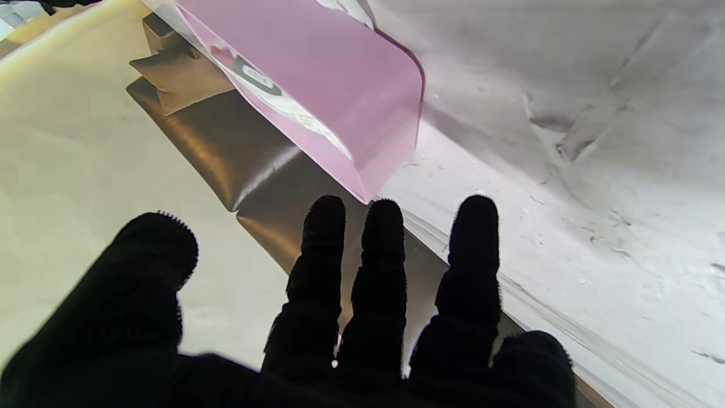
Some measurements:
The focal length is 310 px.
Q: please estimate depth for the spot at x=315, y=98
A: 15.4 cm.
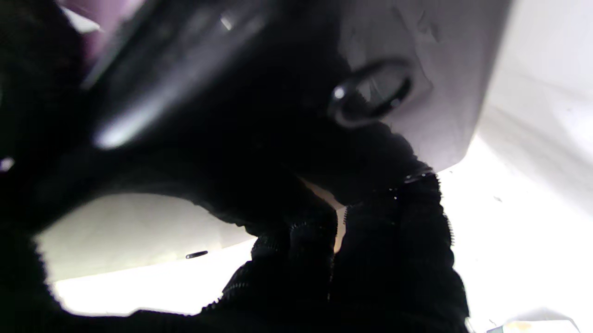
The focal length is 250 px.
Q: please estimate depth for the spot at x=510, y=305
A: 22.2 cm.
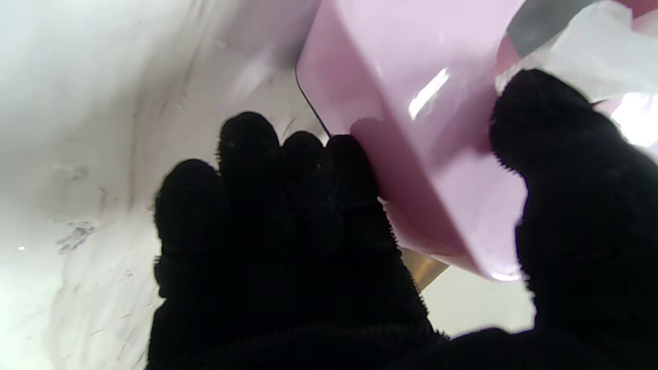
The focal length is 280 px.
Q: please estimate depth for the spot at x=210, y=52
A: 10.5 cm.
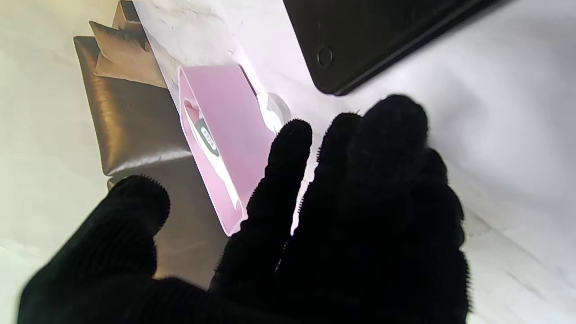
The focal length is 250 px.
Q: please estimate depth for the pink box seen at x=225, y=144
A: 21.1 cm.
